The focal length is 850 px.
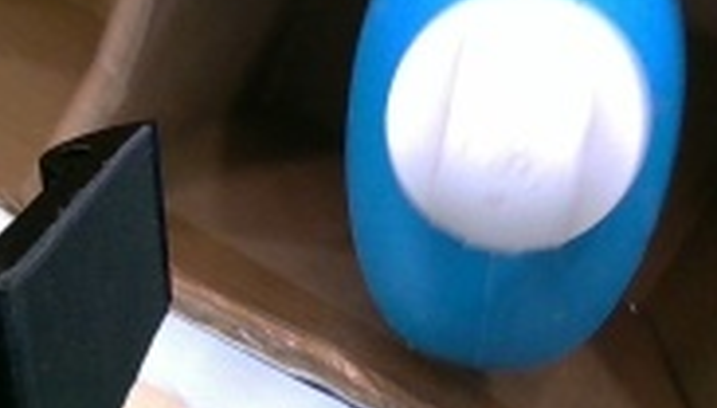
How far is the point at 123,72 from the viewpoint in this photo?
153 millimetres

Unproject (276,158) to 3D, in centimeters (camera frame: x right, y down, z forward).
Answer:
(-2.5, -1.4, 26.2)

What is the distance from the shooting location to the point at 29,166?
0.166m

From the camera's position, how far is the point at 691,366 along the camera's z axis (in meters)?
0.228

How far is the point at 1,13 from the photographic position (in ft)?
0.816

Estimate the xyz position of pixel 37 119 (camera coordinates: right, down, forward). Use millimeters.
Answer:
(-71, -19, 189)

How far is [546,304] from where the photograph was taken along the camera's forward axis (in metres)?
0.141

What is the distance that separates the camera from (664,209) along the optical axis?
0.963ft

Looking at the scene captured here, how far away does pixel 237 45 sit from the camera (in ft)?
0.772

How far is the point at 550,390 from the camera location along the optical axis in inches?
7.45

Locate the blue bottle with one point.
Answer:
[515, 119]
